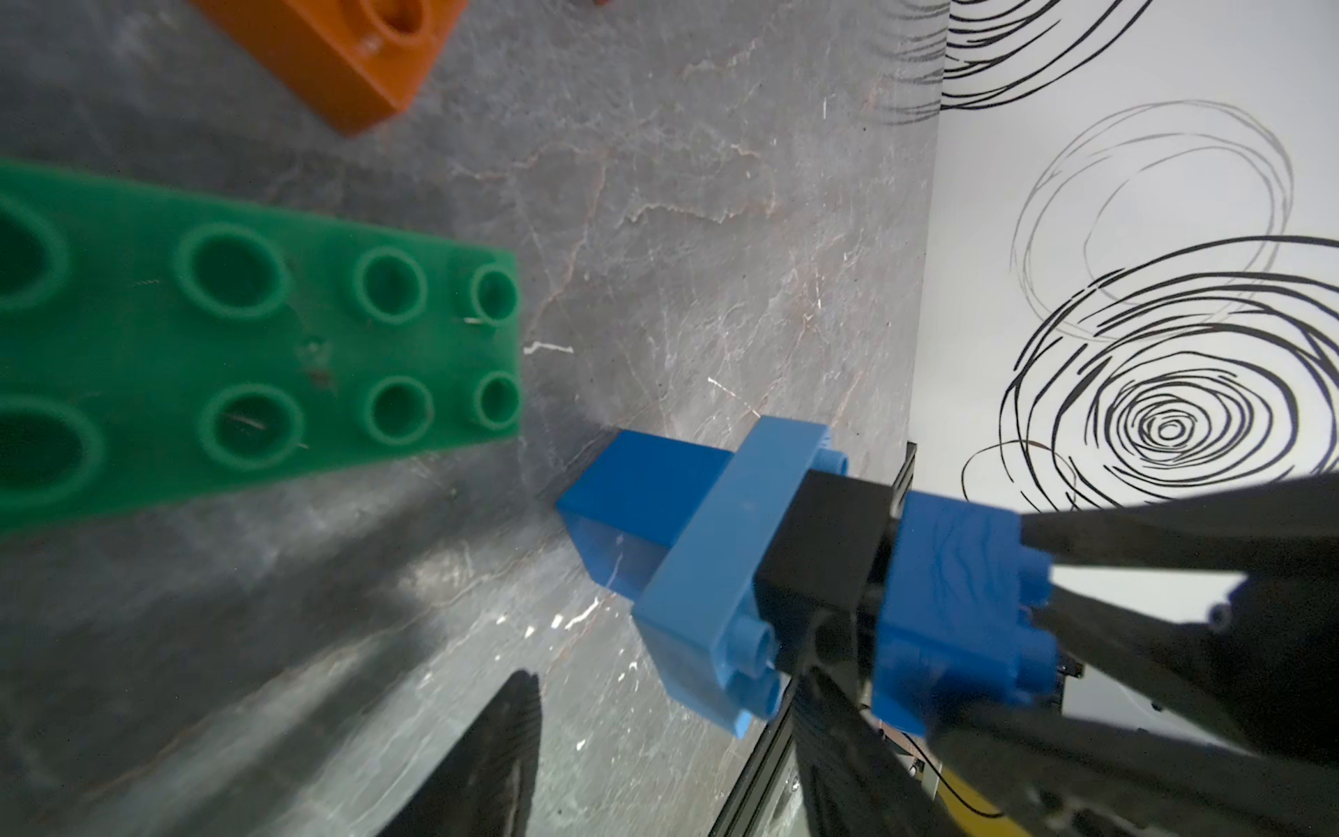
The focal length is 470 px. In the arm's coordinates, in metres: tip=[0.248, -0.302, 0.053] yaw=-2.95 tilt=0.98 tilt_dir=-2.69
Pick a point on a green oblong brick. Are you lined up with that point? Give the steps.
Green oblong brick: at (253, 340)
Where the gripper would land if lowered straight down: (664, 688)
Gap right in the image ~ -0.048 m
Gap up in the image ~ 0.068 m
Image right, in the arm's axes = (cos(yaw), sin(yaw)) = (cos(-2.95), sin(-2.95)) = (-0.982, -0.190)
Image up, in the arm's axes = (-sin(yaw), cos(yaw)) = (0.190, -0.982)
Move = gap right * image right + gap up * image up = -0.048 * (-0.982, -0.190) + 0.068 * (0.190, -0.982) = (0.060, -0.058) m
New position = tip + move = (0.248, -0.302) + (0.060, -0.058) = (0.308, -0.360) m
Length of the move = sqrt(0.060**2 + (-0.058)**2) = 0.083 m
Lined up (within 0.02 m)? 0.083 >= 0.02, so no
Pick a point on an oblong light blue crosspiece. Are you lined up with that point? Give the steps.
Oblong light blue crosspiece: at (724, 581)
Where the gripper would land if lowered straight down: (664, 688)
Gap right in the image ~ 0.007 m
Gap up in the image ~ 0.023 m
Image right, in the arm's axes = (cos(yaw), sin(yaw)) = (cos(-2.95), sin(-2.95)) = (-0.982, -0.190)
Image up, in the arm's axes = (-sin(yaw), cos(yaw)) = (0.190, -0.982)
Move = gap right * image right + gap up * image up = 0.007 * (-0.982, -0.190) + 0.023 * (0.190, -0.982) = (-0.003, -0.024) m
New position = tip + move = (0.248, -0.302) + (-0.003, -0.024) = (0.245, -0.326) m
Length of the move = sqrt((-0.003)**2 + (-0.024)**2) = 0.024 m
Lined up (within 0.02 m)? 0.024 >= 0.02, so no
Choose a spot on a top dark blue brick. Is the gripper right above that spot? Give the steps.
Top dark blue brick: at (955, 609)
Where the gripper would land if lowered straight down: (664, 688)
Gap right in the image ~ 0.018 m
Gap up in the image ~ 0.025 m
Image right, in the arm's axes = (cos(yaw), sin(yaw)) = (cos(-2.95), sin(-2.95)) = (-0.982, -0.190)
Image up, in the arm's axes = (-sin(yaw), cos(yaw)) = (0.190, -0.982)
Move = gap right * image right + gap up * image up = 0.018 * (-0.982, -0.190) + 0.025 * (0.190, -0.982) = (-0.013, -0.028) m
New position = tip + move = (0.248, -0.302) + (-0.013, -0.028) = (0.235, -0.330) m
Length of the move = sqrt((-0.013)**2 + (-0.028)**2) = 0.031 m
Lined up (within 0.02 m)? 0.031 >= 0.02, so no
